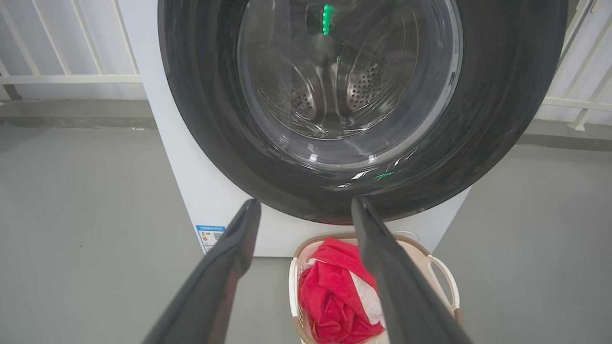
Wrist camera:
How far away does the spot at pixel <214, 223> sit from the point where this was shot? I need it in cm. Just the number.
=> 53.6
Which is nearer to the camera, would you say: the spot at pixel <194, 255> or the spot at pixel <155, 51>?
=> spot at pixel <155, 51>
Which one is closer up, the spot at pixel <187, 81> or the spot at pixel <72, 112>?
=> spot at pixel <187, 81>
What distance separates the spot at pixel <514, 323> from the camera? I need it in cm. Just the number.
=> 49.0
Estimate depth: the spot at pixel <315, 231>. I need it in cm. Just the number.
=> 54.0
